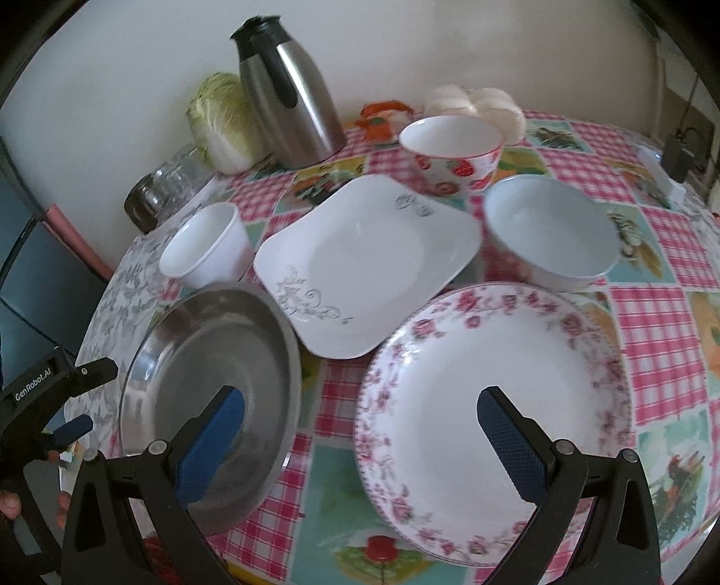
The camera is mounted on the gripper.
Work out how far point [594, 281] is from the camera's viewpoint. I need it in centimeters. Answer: Estimated at 13.0 cm.
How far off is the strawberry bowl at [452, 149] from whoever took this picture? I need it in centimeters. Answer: 28.6 cm or so.
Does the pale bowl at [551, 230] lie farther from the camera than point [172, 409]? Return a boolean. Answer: false
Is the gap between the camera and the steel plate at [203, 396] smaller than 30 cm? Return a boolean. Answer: true
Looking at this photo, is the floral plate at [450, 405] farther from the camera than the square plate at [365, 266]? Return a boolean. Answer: false
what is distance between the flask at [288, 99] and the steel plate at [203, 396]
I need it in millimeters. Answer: ~357 mm
